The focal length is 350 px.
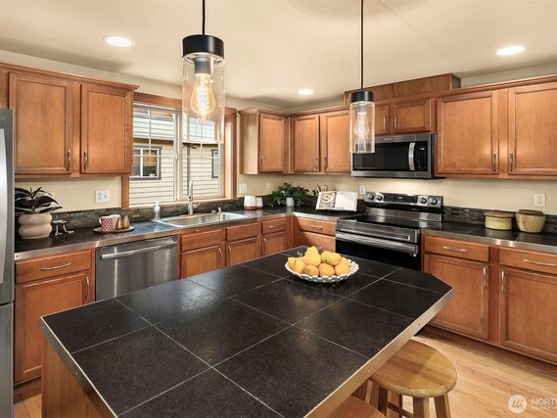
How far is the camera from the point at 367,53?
271cm

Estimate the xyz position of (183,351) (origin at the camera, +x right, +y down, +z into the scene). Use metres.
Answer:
(-0.29, 0.43, 1.08)

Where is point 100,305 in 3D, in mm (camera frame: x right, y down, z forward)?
(-728, 397, 1465)

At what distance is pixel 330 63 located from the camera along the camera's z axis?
118 inches

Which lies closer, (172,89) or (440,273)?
(440,273)

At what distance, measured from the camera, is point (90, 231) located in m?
3.01

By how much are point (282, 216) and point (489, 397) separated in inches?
99.5

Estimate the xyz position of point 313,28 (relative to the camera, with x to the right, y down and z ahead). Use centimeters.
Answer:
(23, -115, 227)

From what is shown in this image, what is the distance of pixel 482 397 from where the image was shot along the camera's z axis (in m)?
2.30

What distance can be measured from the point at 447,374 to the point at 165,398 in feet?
3.68

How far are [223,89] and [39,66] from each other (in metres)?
2.36

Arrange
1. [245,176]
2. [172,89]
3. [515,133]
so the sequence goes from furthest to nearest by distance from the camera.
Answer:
[245,176] > [172,89] > [515,133]

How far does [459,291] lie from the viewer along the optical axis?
115 inches

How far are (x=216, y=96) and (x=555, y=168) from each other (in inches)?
107

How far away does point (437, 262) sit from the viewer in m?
3.04

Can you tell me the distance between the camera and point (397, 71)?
10.5 feet

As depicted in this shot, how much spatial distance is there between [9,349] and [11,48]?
6.95ft

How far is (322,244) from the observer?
12.8 feet

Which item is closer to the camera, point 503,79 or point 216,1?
point 216,1

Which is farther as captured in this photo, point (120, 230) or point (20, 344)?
point (120, 230)

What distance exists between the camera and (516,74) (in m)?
3.07

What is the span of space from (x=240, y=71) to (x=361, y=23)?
4.98ft

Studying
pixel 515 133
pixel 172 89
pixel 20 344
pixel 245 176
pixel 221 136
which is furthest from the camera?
pixel 245 176
